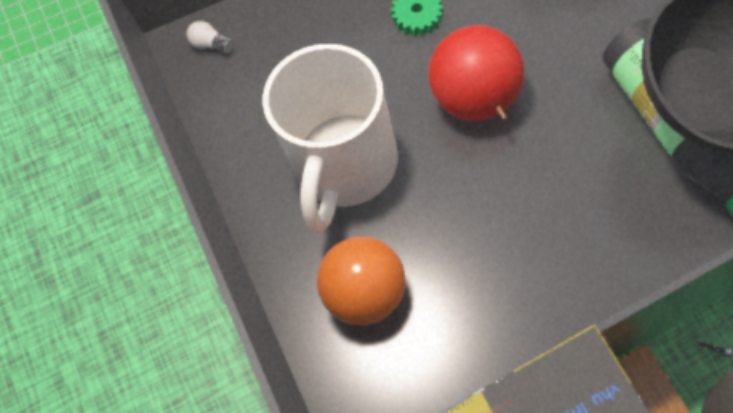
From the viewpoint of this photo, the spot at x=527, y=156 is 607 millimeters away.
Of the spot at x=588, y=164 and the spot at x=231, y=18, the one with the larger depth is the spot at x=231, y=18.
The real-world distance between the spot at x=272, y=253 and the spot at x=231, y=18 is approximately 206 millimeters.
The camera sees the spot at x=685, y=26 at a depth of 541 millimeters.
